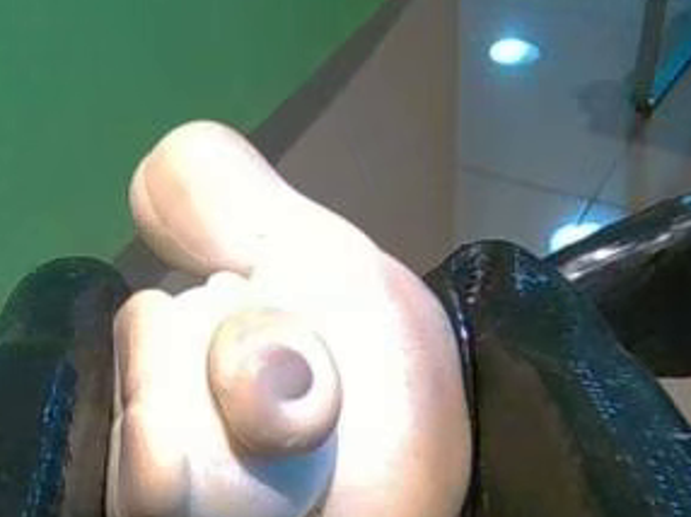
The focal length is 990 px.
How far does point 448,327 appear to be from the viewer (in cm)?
9.3

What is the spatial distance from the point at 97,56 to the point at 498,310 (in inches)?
14.67

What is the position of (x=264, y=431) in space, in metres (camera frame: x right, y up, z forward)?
(-0.007, -0.014, 0.080)

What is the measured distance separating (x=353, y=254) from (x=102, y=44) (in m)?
0.364

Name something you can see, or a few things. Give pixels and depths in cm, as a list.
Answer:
- white charm (276, 431): 8.0 cm

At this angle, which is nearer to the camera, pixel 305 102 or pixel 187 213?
pixel 187 213

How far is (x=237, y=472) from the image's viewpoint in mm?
82

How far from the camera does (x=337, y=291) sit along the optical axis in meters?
0.091

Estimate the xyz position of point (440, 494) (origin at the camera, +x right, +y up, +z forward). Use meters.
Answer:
(0.008, -0.020, 0.086)

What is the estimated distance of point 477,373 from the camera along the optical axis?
0.090 meters

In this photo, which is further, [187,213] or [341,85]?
[341,85]

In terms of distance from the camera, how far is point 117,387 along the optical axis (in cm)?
8.7

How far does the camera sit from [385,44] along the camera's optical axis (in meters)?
0.743

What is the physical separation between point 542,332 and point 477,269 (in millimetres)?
16

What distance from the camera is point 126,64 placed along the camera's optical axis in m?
0.449

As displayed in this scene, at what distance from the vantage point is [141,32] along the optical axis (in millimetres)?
451
